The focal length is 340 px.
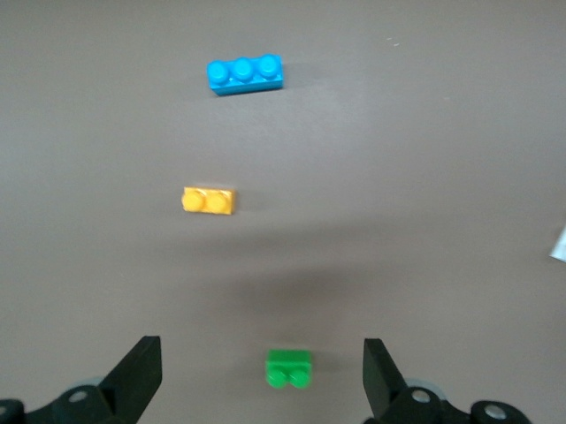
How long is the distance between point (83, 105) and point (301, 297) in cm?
41.6

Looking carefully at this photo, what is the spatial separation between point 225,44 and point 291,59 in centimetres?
9.2

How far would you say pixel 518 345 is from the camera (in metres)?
0.528

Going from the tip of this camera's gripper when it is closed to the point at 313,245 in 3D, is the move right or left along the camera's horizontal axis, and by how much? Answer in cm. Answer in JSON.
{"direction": "right", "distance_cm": 5.1}

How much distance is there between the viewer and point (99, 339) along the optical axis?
0.529m

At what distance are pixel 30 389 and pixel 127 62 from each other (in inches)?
20.81

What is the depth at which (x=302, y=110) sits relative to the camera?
18.82 inches

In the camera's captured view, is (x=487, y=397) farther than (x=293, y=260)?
Yes

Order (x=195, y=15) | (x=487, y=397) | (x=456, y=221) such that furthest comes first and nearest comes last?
(x=487, y=397) > (x=456, y=221) > (x=195, y=15)

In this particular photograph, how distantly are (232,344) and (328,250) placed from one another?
0.210m

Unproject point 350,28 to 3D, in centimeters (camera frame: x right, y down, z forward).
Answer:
(8.8, -25.5, 46.2)

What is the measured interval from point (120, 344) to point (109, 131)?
32.4cm

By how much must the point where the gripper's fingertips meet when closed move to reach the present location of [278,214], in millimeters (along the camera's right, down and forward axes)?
(-1, -65, 335)

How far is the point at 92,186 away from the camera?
19.45 inches

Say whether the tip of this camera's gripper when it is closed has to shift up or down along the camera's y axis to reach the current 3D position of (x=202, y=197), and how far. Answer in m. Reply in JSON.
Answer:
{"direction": "up", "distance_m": 0.087}

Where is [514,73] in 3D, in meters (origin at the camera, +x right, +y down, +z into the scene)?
(0.316, -0.197, 0.469)

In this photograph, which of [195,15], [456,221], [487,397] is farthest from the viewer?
[487,397]

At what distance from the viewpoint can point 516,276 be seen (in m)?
0.511

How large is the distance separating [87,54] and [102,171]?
0.161 metres

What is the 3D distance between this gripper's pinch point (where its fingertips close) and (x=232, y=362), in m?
0.412

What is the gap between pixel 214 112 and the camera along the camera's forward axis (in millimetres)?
479

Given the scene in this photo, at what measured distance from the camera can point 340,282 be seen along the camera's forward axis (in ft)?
1.684

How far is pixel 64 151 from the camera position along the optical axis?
487 millimetres

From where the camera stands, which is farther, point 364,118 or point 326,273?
point 326,273

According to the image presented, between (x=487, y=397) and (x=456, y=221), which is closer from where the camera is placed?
(x=456, y=221)

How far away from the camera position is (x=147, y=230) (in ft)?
1.651

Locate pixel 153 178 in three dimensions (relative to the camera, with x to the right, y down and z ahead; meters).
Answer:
(-0.191, -0.054, 0.492)
